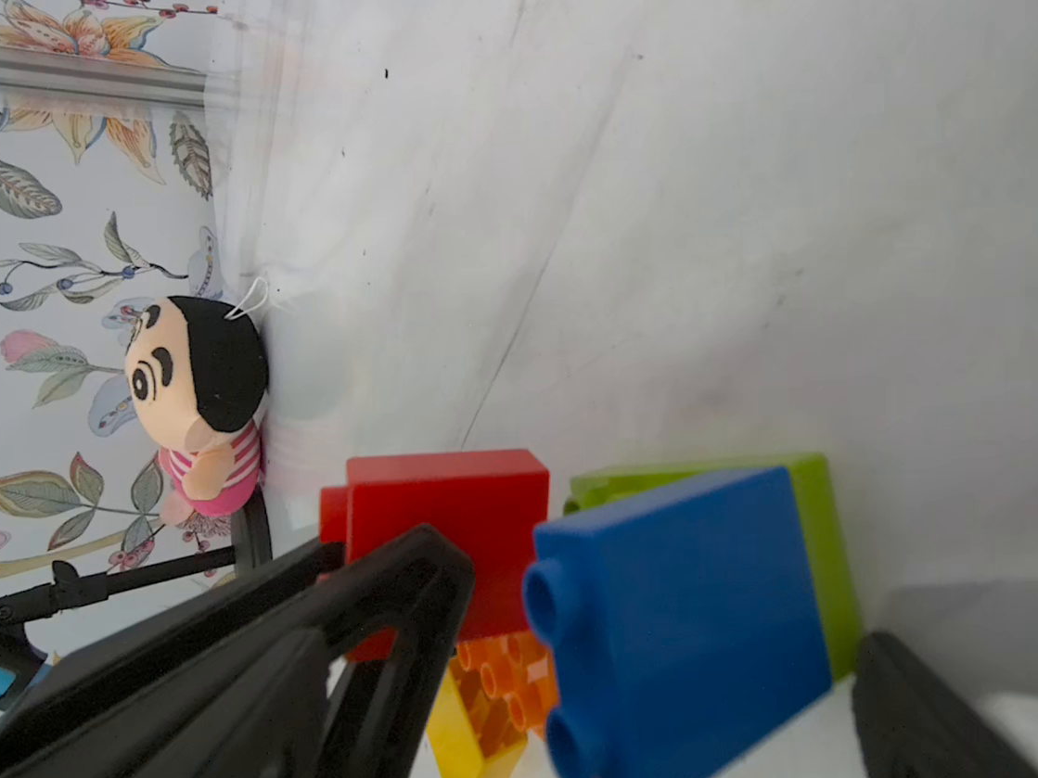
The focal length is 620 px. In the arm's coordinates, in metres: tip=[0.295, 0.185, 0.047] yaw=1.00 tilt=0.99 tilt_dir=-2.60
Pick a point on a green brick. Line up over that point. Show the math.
Green brick: pixel (835, 590)
Going straight down, the gripper lands at: (748, 607)
Gap right in the image ≈ 0.021 m
Gap up in the image ≈ 0.012 m
Image right, in the arm's axes = (cos(yaw), sin(yaw)) = (cos(1.00), sin(1.00)) = (0.540, 0.841)
Image up, in the arm's axes = (-sin(yaw), cos(yaw)) = (-0.841, 0.540)
Move = gap right × image right + gap up × image up = 0.021 × (0.540, 0.841) + 0.012 × (-0.841, 0.540) = (0.001, 0.024) m
Target = tip + move = (0.295, 0.185) + (0.001, 0.024) = (0.296, 0.209) m
Distance to move = √(0.001² + 0.024²) = 0.024 m
Already lined up (within 0.02 m)? 0.024 ≥ 0.02, so no
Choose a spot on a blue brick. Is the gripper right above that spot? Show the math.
Blue brick: pixel (724, 601)
Going straight down, the gripper lands at: (748, 607)
Gap right in the image ≈ 0.025 m, after correcting for the viewing angle (in raw pixels, the point is left of the landing spot)
Gap up in the image ≈ 0.022 m
Image right, in the arm's axes = (cos(yaw), sin(yaw)) = (cos(1.00), sin(1.00)) = (0.540, 0.841)
Image up, in the arm's axes = (-sin(yaw), cos(yaw)) = (-0.841, 0.540)
Move = gap right × image right + gap up × image up = 0.025 × (0.540, 0.841) + 0.022 × (-0.841, 0.540) = (-0.005, 0.033) m
Target = tip + move = (0.295, 0.185) + (-0.005, 0.033) = (0.290, 0.218) m
Distance to move = √((-0.005)² + 0.033²) = 0.033 m
Lined up (within 0.02 m)? 0.033 ≥ 0.02, so no
